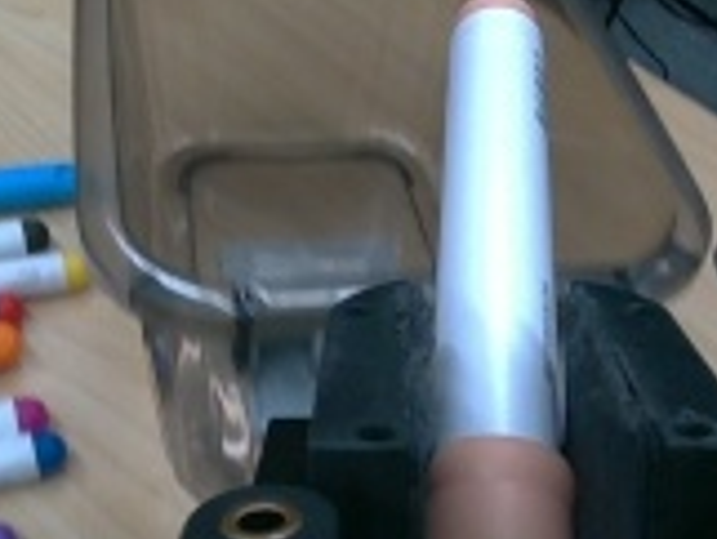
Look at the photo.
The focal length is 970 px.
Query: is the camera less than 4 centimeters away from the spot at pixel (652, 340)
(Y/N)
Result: N
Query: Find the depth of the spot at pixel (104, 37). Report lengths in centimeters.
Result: 27.8 centimeters
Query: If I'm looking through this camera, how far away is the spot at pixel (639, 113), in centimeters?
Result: 28.6 centimeters
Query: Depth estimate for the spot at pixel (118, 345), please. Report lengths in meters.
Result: 0.365 meters
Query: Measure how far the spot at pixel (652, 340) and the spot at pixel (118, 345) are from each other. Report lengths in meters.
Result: 0.301 meters
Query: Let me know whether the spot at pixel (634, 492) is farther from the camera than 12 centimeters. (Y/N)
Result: N
